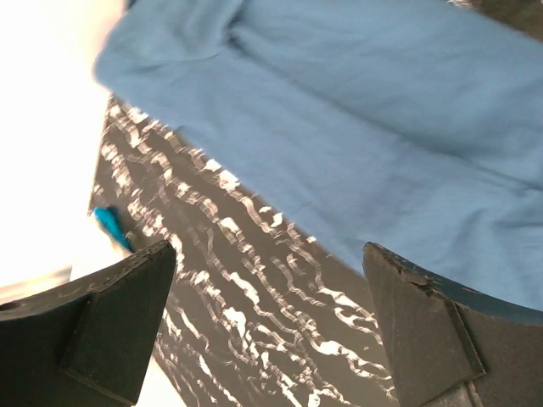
Which of these two is further from the camera: the spot at (410,75), the spot at (415,268)?
[A] the spot at (415,268) [B] the spot at (410,75)
Answer: B
Tell me the distance between the camera and the spot at (347,298).
[A] 0.68 metres [B] 0.34 metres [C] 0.17 metres
Answer: B
So how far is the spot at (340,115) from the spot at (125,116)?
[A] 0.26 metres [B] 0.39 metres [C] 0.17 metres [D] 0.11 metres
Answer: B
How far does the spot at (125,116) lie from the point of view of this shot?
[A] 0.90 metres [B] 0.55 metres
Answer: B
